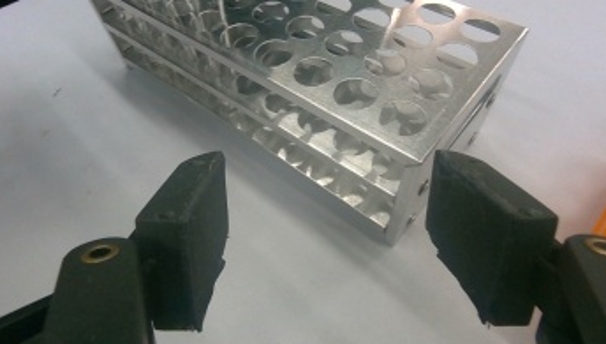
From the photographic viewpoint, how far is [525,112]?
250 mm

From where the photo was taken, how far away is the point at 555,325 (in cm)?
7.1

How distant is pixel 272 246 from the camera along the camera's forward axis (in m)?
0.20

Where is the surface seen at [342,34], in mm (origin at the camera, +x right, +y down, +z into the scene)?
(19, -67, 187)

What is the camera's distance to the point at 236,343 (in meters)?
0.18

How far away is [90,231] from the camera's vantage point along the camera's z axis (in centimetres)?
21.6

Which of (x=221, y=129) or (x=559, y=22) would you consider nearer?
(x=221, y=129)

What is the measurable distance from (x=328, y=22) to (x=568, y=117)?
0.558ft

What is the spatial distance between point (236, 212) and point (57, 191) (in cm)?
11.5

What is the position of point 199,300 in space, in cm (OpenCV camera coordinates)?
(-2.1, 2.7, 7.9)

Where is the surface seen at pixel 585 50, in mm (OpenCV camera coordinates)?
(206, -88, 280)

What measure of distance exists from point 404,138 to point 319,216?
0.08m

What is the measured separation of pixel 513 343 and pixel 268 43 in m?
0.18

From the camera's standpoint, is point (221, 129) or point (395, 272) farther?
point (221, 129)

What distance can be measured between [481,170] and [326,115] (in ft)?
0.26

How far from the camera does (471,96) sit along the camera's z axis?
16.0 centimetres

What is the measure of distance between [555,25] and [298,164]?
0.792 ft

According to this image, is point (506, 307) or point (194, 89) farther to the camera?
point (194, 89)

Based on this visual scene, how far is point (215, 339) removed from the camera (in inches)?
7.03

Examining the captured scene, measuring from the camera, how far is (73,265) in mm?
66

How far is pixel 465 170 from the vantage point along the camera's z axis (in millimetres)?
93

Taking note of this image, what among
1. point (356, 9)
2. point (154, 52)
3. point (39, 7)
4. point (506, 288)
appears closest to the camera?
point (506, 288)

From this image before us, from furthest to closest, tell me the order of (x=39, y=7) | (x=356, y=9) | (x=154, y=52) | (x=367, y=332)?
(x=39, y=7) → (x=154, y=52) → (x=356, y=9) → (x=367, y=332)
